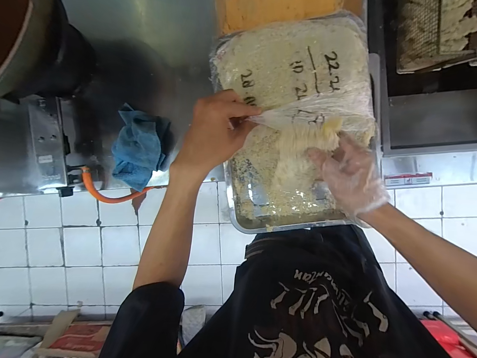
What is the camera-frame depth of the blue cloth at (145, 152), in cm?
58.4
